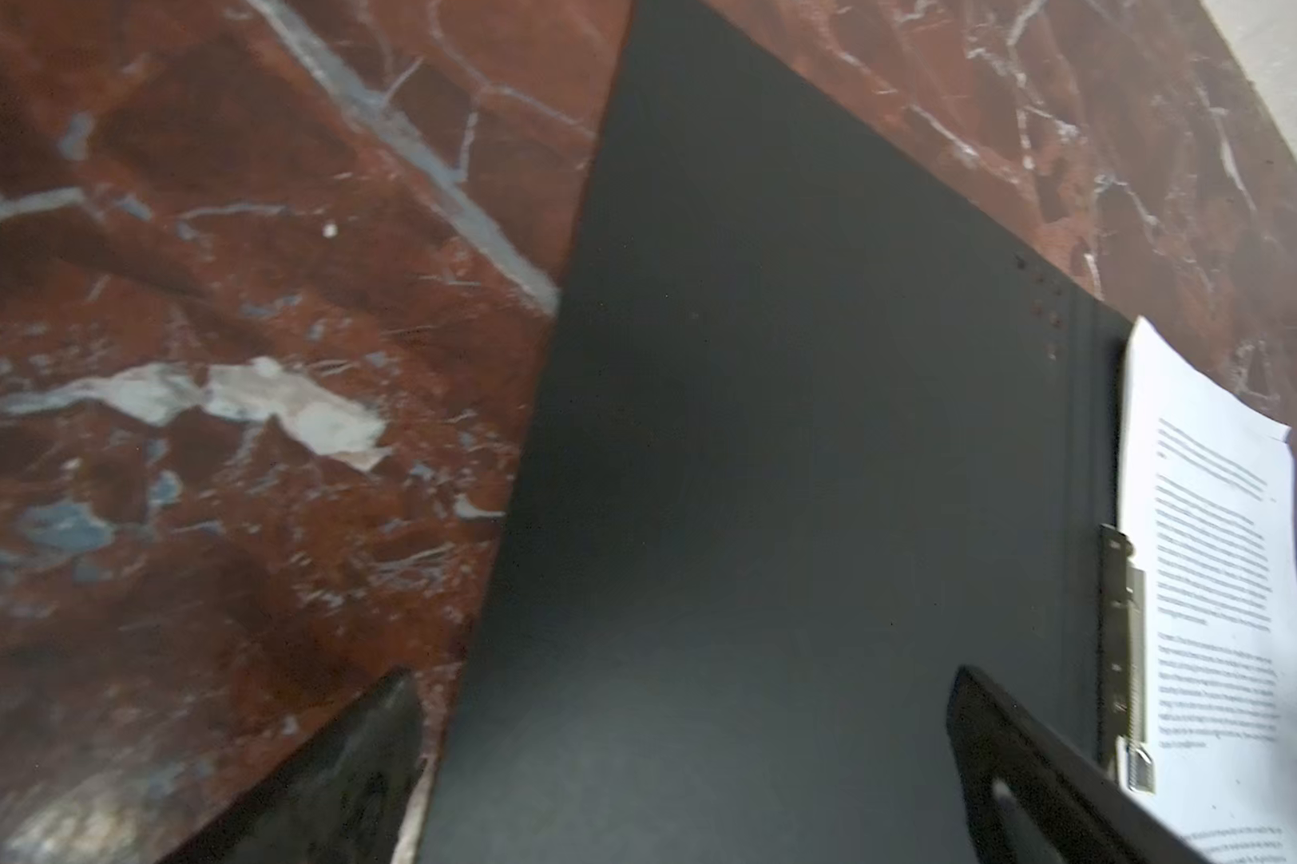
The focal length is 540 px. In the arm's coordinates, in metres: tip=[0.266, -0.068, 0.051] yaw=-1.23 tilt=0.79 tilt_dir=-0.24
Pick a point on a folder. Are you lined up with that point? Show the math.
Folder: pixel (815, 500)
Going straight down, the gripper lands at: (595, 646)
Offset right in the image ≈ 0.070 m
Offset up in the image ≈ 0.031 m
Image right, in the arm's axes = (cos(yaw), sin(yaw)) = (cos(-1.23), sin(-1.23)) = (0.334, -0.942)
Image up, in the arm's axes = (-sin(yaw), cos(yaw)) = (0.942, 0.334)
Move = offset right × image right + offset up × image up = 0.070 × (0.334, -0.942) + 0.031 × (0.942, 0.334) = (0.053, -0.056) m
New position = tip + move = (0.266, -0.068) + (0.053, -0.056) = (0.319, -0.124) m
Length of the move = √(0.053² + (-0.056)²) = 0.077 m
Lined up (within 0.02 m)? 0.077 ≥ 0.02, so no
